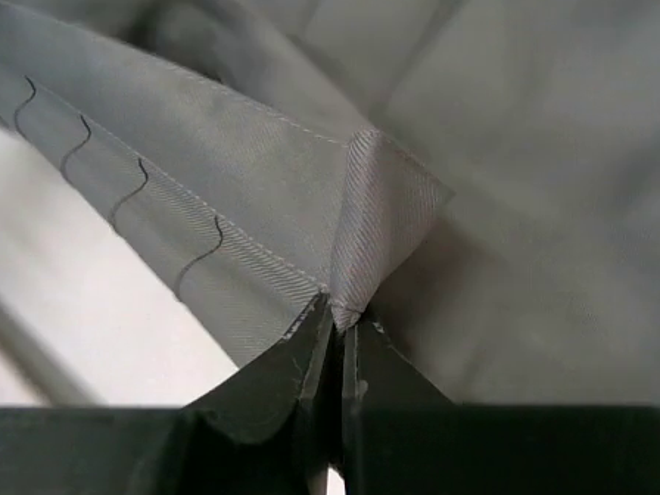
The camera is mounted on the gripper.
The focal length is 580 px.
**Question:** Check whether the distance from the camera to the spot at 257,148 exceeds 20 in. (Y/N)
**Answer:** N

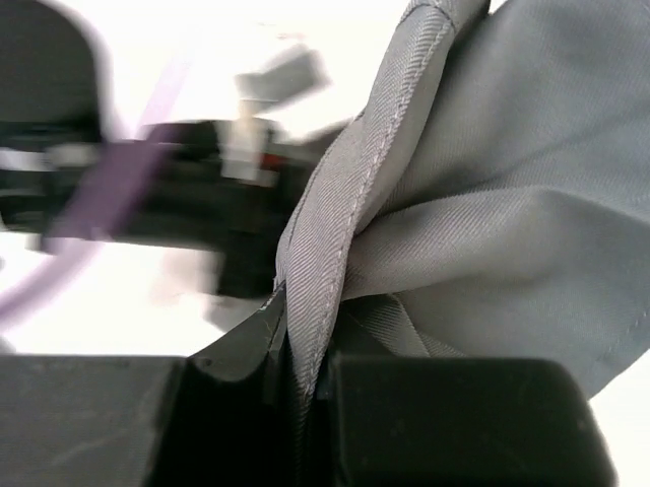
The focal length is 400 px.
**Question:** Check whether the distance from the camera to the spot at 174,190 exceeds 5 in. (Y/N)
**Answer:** Y

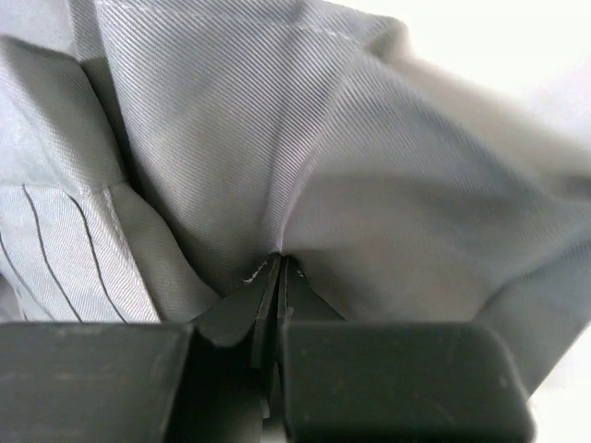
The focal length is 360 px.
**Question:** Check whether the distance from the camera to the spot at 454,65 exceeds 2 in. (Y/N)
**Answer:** Y

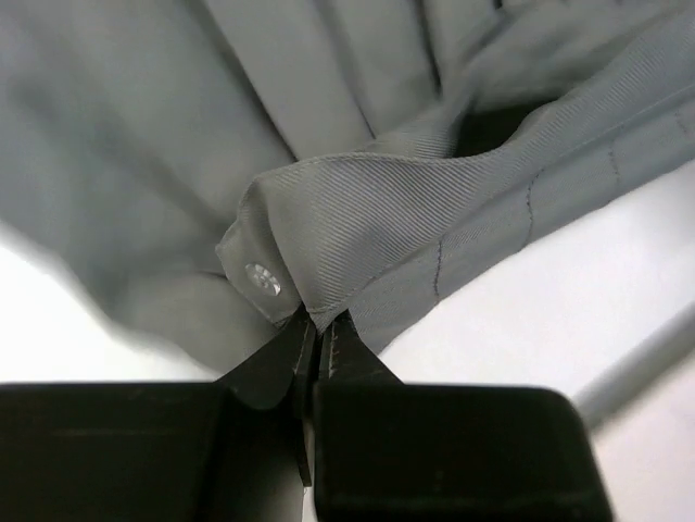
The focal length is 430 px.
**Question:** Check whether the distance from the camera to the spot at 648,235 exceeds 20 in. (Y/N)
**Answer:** N

